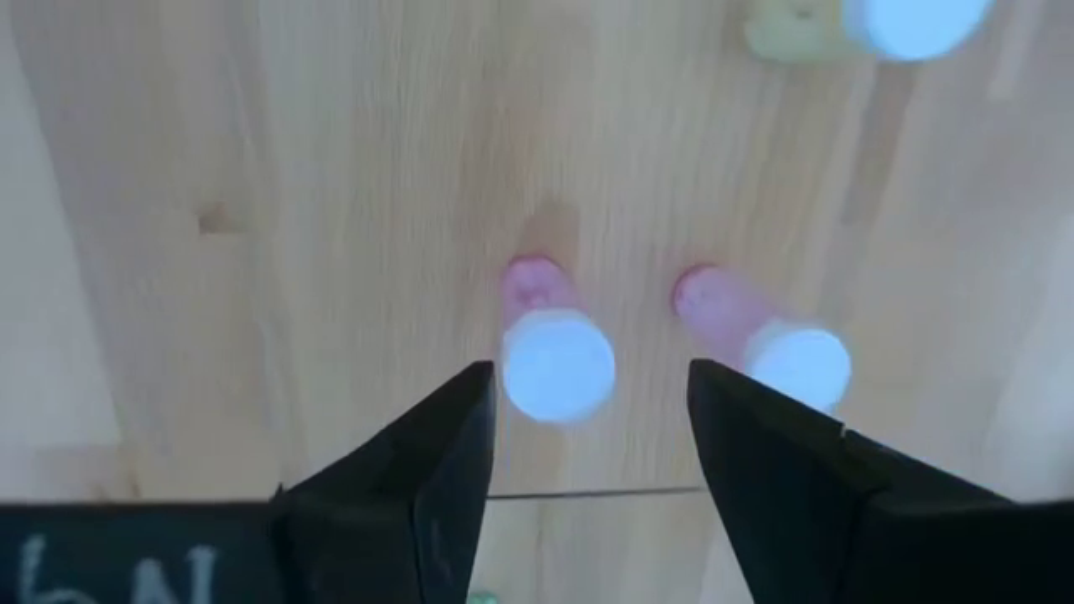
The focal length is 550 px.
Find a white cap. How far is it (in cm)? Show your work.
Pixel: (557, 368)
Opposite edges: (558, 309), (558, 421)
Size in the image = 421 − 309 = 112 px
Actual size ≈ 2.7 cm
Depth = focal length × actual size / size in the image = 550 × 2.7 / 112 = 13.3 cm
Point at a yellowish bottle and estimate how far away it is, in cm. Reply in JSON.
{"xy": [799, 31], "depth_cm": 13.7}
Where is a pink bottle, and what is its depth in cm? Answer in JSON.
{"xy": [769, 344], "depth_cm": 13.8}
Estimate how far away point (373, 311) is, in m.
0.181
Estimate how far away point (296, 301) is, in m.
0.178
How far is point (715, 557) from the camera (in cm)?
29.4
